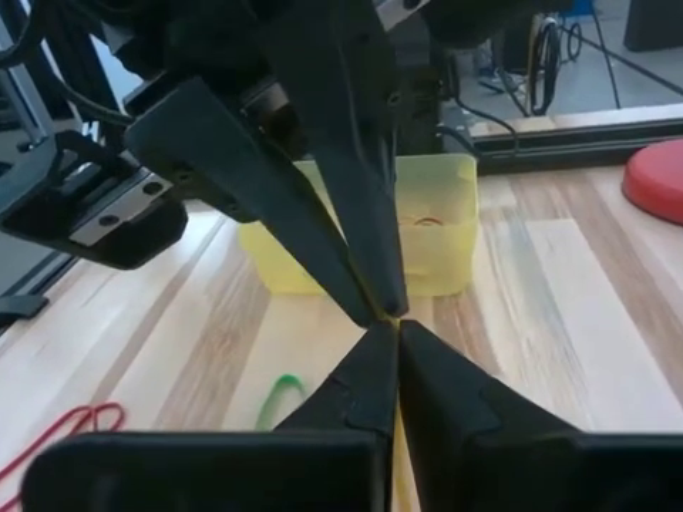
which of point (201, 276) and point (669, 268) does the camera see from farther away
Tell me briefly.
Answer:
Point (201, 276) is further.
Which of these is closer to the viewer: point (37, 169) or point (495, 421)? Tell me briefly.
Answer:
Pretty sure it's point (495, 421).
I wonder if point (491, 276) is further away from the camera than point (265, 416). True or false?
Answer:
True
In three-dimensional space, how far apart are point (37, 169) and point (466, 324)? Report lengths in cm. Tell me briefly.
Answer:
26.7 cm
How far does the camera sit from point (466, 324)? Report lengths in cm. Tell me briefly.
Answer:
It's 32.4 cm away.
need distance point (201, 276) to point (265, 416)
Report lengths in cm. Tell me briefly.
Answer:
18.3 cm or so.
